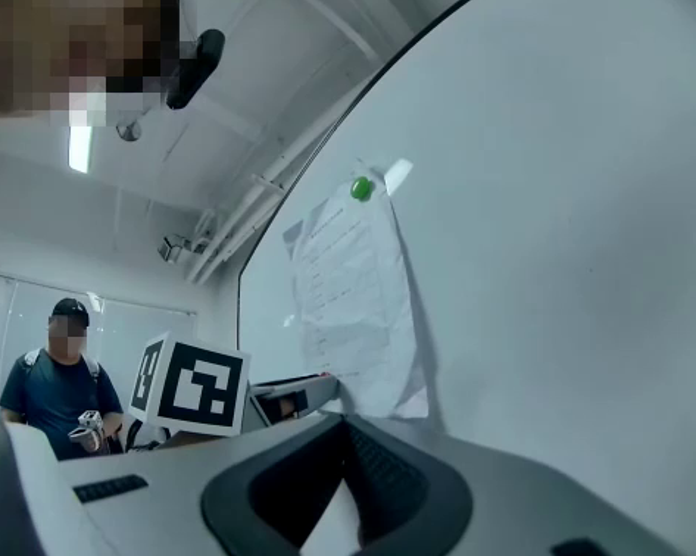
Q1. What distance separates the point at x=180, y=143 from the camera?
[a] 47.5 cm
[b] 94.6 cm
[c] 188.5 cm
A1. c

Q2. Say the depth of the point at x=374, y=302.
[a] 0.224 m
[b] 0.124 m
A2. a

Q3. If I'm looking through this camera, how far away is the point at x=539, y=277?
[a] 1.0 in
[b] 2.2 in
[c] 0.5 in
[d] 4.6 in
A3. d

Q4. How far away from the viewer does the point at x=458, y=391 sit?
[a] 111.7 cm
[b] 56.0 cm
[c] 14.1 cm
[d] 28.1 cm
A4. c

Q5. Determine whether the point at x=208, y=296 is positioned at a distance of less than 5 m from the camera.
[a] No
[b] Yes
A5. b

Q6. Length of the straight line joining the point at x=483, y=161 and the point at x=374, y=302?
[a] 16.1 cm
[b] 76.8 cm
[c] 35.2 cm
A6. a

